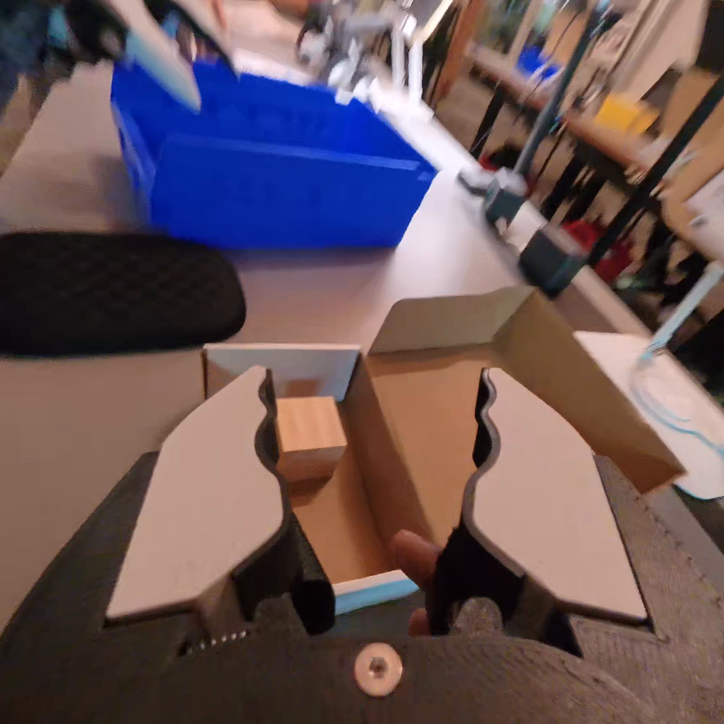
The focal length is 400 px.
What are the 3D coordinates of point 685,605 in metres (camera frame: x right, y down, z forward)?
(0.050, 0.038, 0.056)

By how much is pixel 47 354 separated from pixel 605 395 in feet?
1.169

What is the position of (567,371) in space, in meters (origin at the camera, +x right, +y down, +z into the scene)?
(0.135, 0.008, 0.253)

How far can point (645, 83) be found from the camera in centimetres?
457.8

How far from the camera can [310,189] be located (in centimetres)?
40.5

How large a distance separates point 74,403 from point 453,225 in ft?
1.781

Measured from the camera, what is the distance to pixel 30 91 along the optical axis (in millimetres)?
1076

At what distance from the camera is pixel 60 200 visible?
40.0 centimetres

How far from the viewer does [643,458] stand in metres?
0.204

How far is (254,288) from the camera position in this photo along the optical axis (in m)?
0.388

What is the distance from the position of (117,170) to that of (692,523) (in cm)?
66.6

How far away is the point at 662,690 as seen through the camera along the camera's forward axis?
4.6 centimetres

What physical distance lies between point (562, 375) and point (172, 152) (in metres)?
0.331

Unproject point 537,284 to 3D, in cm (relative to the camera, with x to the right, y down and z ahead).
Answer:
(25.1, -10.5, 56.7)

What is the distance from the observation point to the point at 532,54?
282.0 cm

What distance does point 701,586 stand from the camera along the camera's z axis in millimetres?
59

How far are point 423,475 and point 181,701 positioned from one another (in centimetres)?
19.0
